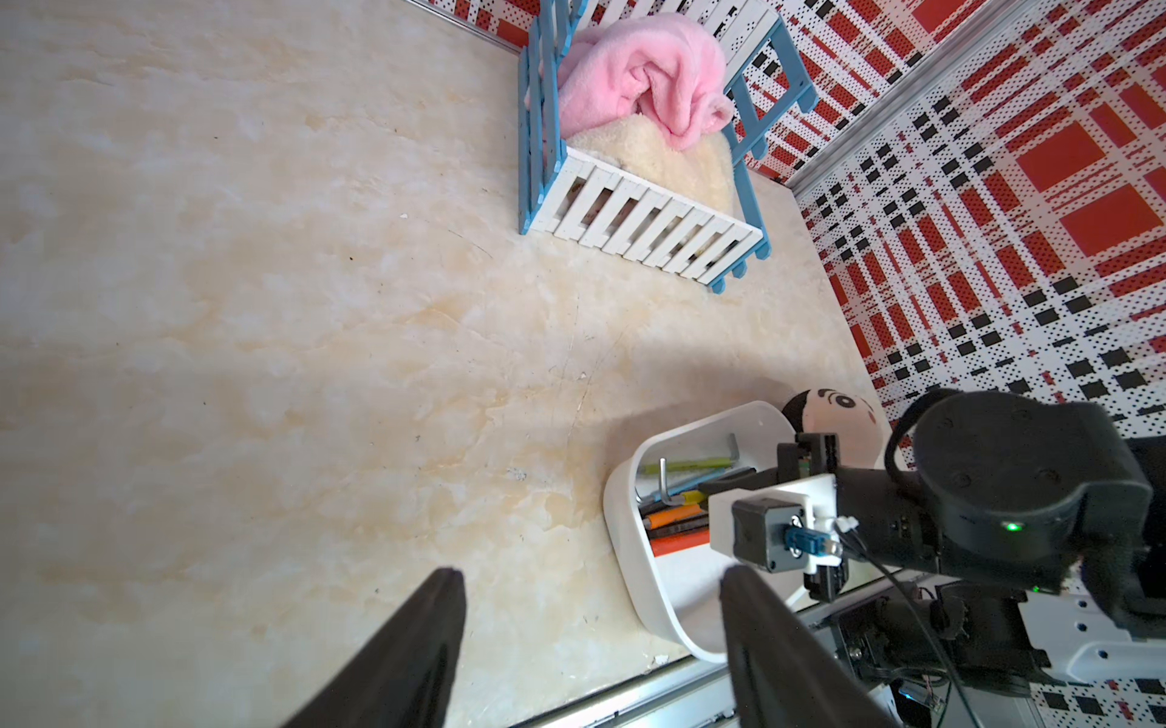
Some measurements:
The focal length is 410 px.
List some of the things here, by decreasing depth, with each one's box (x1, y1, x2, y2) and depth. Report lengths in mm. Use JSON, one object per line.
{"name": "cream plush cushion", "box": [566, 114, 740, 218], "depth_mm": 517}
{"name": "pink plush blanket", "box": [557, 13, 733, 150], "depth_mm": 432}
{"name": "white wooden crib", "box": [519, 0, 818, 293], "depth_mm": 427}
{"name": "white plastic bin", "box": [604, 401, 804, 662], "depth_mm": 375}
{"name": "orange marker", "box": [650, 528, 710, 557], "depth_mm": 370}

